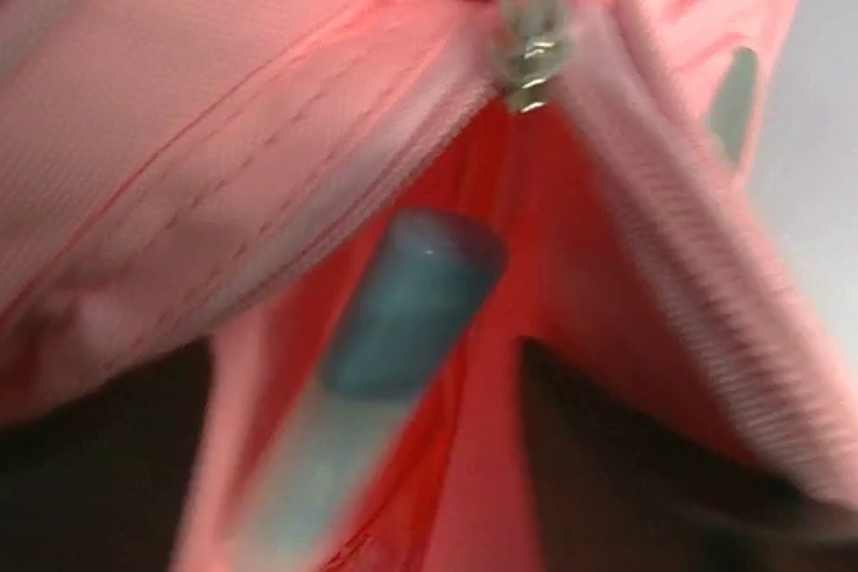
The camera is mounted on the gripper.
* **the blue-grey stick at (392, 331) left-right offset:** right: 7 mm
